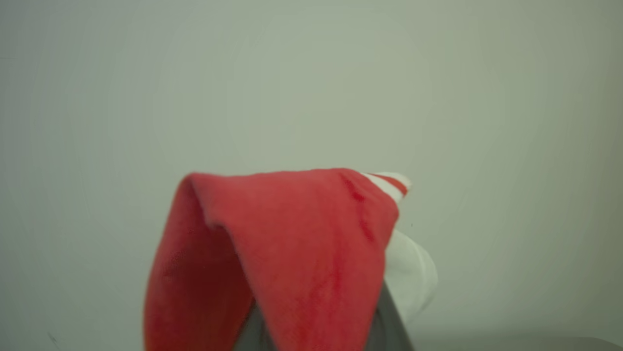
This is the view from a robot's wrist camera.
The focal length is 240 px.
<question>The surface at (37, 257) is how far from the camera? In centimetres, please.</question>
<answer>52.7 centimetres.</answer>
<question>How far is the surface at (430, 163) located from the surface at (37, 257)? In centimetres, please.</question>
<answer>90.2 centimetres.</answer>
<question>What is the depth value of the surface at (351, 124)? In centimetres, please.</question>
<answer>52.4 centimetres.</answer>
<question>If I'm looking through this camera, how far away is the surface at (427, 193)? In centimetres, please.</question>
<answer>51.1 centimetres.</answer>
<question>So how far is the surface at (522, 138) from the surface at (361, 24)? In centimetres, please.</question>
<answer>39.9 centimetres.</answer>
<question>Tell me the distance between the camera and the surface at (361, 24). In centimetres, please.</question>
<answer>48.4 centimetres.</answer>
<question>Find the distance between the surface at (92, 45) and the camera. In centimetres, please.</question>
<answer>45.3 centimetres.</answer>
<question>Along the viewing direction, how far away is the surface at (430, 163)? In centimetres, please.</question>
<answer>51.0 centimetres.</answer>
